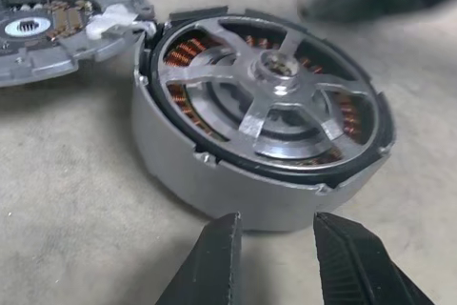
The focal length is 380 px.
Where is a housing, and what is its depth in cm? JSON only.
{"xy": [216, 176], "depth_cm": 10.0}
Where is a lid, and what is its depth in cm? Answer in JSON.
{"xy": [31, 28], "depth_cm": 12.7}
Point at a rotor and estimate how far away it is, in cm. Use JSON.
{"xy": [275, 91], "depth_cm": 11.7}
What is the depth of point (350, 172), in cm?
10.9
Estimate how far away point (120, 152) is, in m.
0.123
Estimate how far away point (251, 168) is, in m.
0.099
